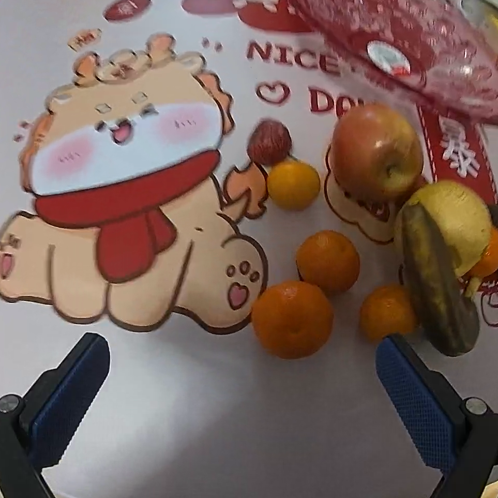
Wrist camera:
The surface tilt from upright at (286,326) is 72°.
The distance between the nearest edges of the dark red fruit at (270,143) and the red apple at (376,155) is 2.6 centimetres.
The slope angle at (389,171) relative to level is 57°.
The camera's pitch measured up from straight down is 17°.
